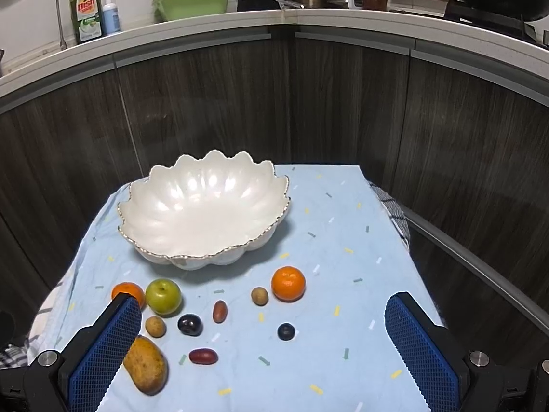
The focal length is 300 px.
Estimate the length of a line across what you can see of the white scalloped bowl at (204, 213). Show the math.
Actual size ≈ 27.0 cm
Edge pixels: (119, 224), (289, 196)
Apparent size = √((289 - 119)² + (224 - 196)²) = 172 px
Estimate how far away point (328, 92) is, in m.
0.651
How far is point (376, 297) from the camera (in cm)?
35.9
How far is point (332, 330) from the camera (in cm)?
33.0
